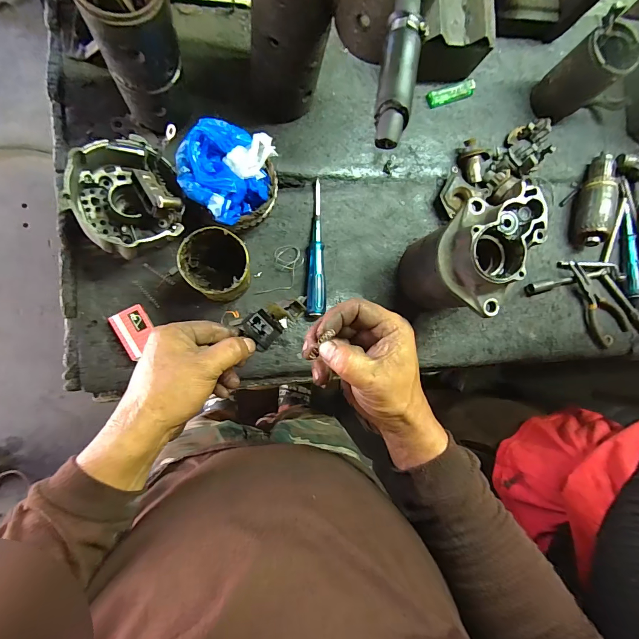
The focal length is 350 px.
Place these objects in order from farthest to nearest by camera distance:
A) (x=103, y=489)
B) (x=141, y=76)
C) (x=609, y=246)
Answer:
(x=609, y=246) → (x=141, y=76) → (x=103, y=489)

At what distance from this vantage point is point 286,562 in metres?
0.215

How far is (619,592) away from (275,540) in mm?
319

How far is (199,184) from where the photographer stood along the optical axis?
40.2cm

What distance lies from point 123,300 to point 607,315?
740mm

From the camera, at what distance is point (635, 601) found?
0.291 m

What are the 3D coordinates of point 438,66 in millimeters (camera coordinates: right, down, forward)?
(173, -365, 522)

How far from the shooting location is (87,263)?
0.454 m

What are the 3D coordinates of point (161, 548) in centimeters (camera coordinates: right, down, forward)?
(-10.9, 15.9, 23.5)

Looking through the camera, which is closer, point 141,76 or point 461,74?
point 141,76

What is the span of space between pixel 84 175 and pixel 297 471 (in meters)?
0.418

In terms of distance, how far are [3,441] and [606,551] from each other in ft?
4.849

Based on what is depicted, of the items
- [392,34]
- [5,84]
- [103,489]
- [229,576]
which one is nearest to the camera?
[229,576]

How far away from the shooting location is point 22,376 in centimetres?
119.8

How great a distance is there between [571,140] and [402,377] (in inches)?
22.70

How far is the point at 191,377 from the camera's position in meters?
0.286

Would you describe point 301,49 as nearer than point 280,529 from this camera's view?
No

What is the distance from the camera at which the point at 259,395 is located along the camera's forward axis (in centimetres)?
122.9

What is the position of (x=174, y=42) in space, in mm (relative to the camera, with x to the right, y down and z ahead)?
(-151, -288, 372)

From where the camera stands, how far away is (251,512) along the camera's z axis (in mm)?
243

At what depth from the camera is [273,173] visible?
0.459 m

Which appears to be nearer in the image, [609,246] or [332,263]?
[332,263]

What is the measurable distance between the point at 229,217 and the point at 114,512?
322 millimetres
